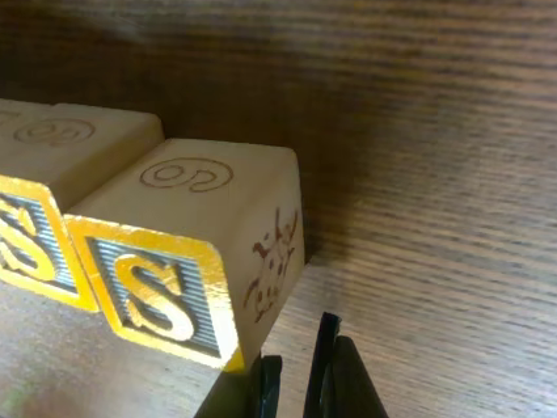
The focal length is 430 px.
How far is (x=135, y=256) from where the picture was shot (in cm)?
6.7

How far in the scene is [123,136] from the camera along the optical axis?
80 mm

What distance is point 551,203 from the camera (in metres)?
0.07

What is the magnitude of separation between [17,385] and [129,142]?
0.22m

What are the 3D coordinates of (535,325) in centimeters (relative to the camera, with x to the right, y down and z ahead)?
(5.0, 2.3, 8.3)

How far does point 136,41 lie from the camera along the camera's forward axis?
83mm

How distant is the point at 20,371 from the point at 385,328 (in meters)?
0.21

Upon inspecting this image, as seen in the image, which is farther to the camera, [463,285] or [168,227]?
[463,285]

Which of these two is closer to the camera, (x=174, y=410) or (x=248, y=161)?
(x=248, y=161)

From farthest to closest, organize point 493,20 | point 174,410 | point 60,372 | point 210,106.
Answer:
1. point 60,372
2. point 174,410
3. point 210,106
4. point 493,20

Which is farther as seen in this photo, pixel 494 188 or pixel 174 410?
pixel 174 410

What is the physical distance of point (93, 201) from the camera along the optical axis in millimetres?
71

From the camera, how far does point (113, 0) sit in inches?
3.15

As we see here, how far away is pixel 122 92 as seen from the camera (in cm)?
9.1

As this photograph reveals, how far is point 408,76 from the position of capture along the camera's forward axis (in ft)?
0.22

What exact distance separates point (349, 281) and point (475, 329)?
1.08 inches

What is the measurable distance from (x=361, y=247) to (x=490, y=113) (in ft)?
0.12

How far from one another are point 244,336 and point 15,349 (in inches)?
7.31

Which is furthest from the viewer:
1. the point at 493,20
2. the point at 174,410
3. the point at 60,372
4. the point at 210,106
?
the point at 60,372

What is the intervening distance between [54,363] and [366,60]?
0.20 m

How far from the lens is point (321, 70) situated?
7.2 cm

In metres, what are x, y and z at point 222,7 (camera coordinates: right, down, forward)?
(-0.010, -0.035, 0.073)

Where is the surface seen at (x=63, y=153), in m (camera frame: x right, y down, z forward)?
(-0.039, -0.010, 0.075)
